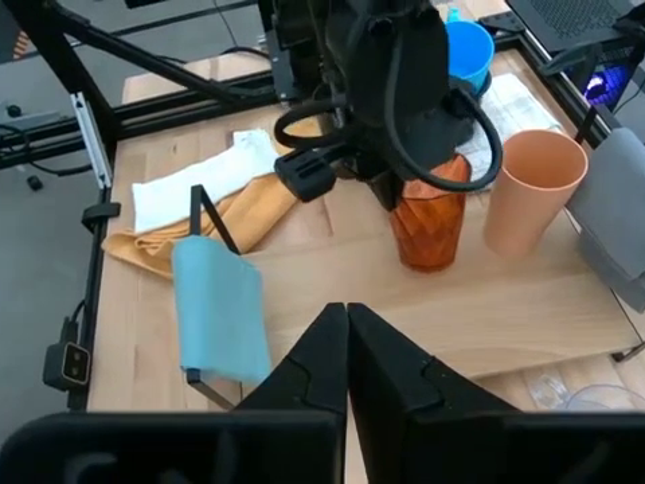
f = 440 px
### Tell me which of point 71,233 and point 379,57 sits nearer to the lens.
point 379,57

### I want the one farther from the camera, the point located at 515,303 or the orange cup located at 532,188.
the point located at 515,303

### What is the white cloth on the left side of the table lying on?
It is lying on an orange-tan cloth.

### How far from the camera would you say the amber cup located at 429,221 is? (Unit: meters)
0.418 m

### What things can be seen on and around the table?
There are several cups, some folded cloths, a light blue item on a black frame, a wooden board, and black robot parts with cables.

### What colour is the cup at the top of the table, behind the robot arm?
Bright blue

